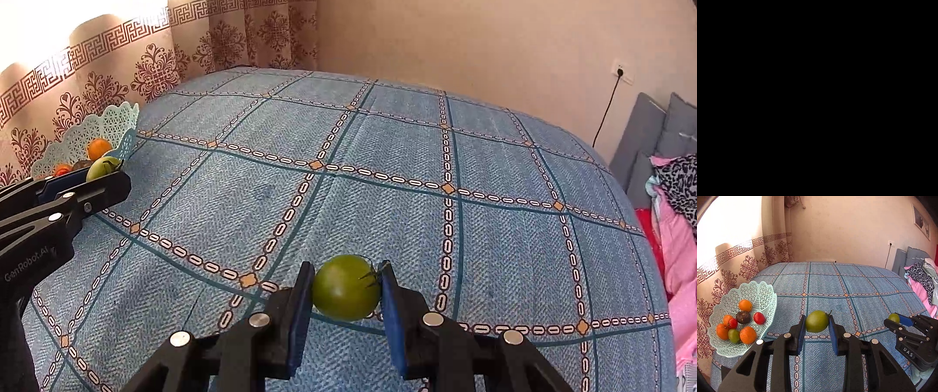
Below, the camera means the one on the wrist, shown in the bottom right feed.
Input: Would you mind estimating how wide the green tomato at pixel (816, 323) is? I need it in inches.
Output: 1.1 in.
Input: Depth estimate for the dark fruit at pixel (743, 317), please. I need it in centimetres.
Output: 16.2 cm.
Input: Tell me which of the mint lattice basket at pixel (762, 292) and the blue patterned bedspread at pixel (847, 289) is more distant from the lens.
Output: The blue patterned bedspread.
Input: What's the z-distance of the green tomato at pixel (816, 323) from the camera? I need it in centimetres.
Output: 10.6 cm.
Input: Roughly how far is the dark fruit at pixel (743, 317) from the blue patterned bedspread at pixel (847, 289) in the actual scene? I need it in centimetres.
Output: 31.2 cm.
